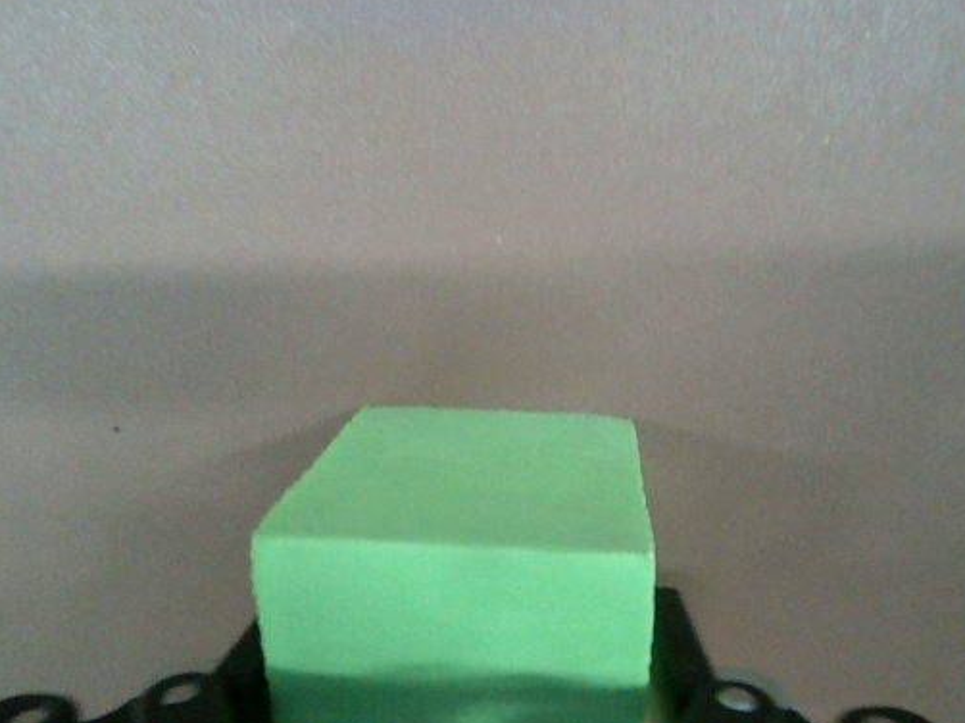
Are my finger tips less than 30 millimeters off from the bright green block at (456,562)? Nope
